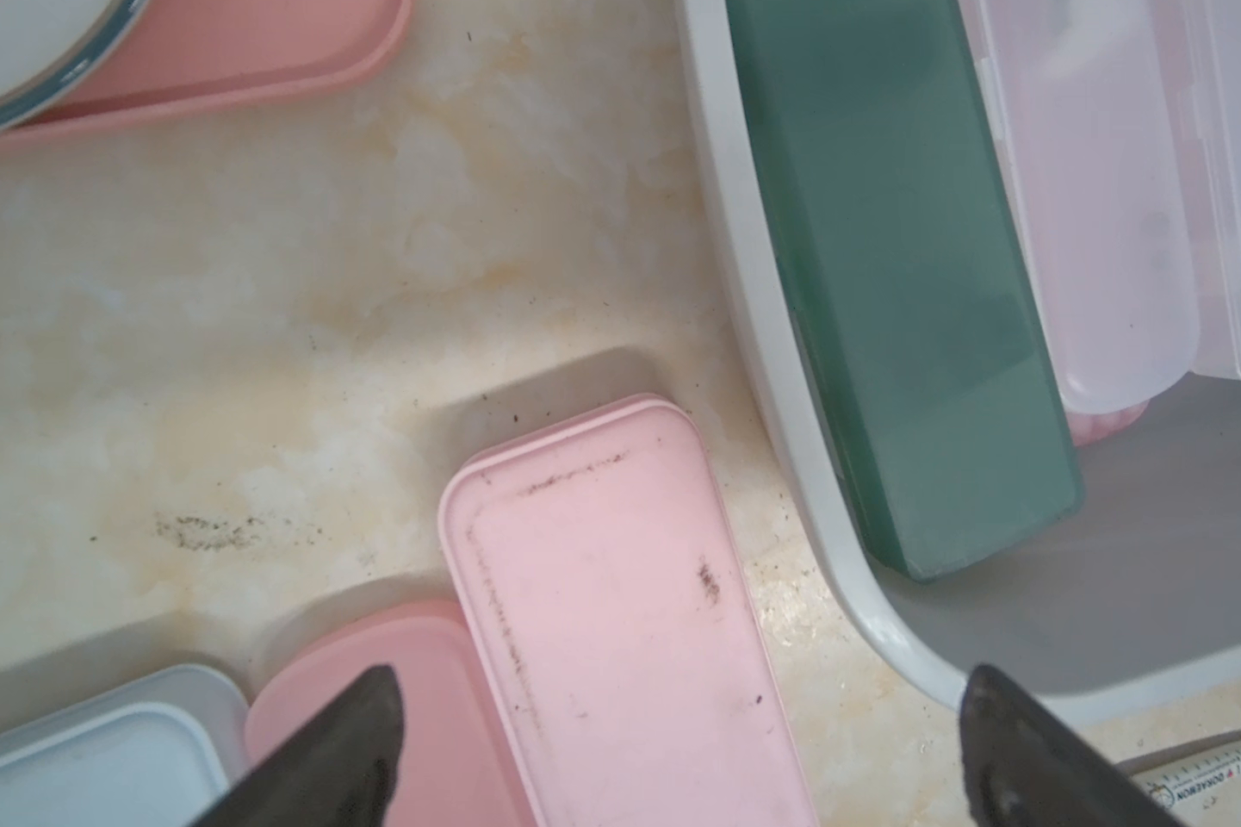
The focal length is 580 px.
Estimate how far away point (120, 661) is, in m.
0.186
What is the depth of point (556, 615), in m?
0.184
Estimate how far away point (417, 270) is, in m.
0.200
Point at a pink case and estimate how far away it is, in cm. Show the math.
Pixel: (584, 531)
Edges: (495, 695), (751, 610)
Span in the image = √((751 − 495)² + (695 − 610)²) = 270 px
Actual span ≈ 8.6 cm
Distance = focal length × actual span ÷ span in the image = 580 × 8.6 ÷ 270 = 18.5 cm
